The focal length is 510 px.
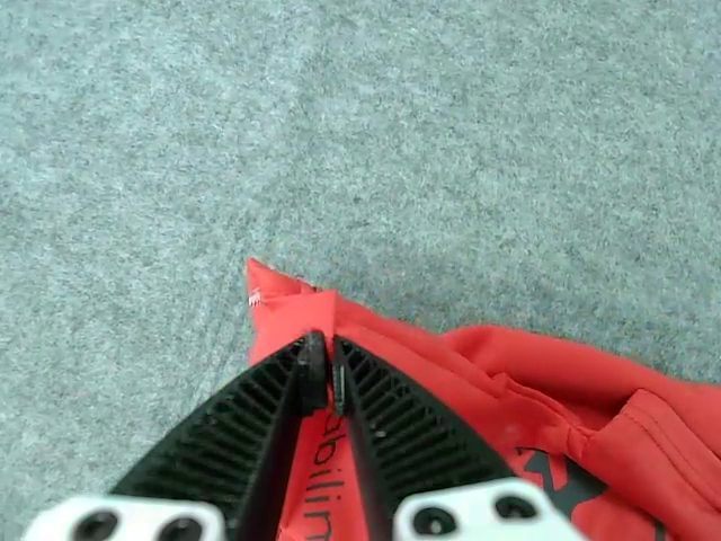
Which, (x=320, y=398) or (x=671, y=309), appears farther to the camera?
(x=671, y=309)

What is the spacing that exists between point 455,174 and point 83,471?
0.238 metres

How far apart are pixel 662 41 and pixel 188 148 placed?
289 millimetres

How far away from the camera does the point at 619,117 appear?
29.7 centimetres

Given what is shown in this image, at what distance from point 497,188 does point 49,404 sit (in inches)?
9.94

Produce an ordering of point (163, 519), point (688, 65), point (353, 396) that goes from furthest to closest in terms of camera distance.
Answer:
point (688, 65) > point (353, 396) > point (163, 519)

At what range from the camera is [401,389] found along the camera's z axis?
10.8cm

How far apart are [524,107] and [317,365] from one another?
0.233 m

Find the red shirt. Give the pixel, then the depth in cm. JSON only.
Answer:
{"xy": [507, 373], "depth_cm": 19.7}

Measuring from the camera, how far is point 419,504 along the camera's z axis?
7.3cm

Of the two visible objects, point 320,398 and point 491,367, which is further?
point 491,367

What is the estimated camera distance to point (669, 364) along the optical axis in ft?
0.859

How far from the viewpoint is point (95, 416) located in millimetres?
245

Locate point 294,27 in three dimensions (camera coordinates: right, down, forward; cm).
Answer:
(-3.1, -13.8, 29.9)

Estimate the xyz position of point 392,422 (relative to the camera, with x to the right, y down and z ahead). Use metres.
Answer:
(0.009, 0.030, 0.099)

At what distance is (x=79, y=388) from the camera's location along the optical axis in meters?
0.248

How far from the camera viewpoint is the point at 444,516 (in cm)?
7.3

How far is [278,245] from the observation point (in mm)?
268
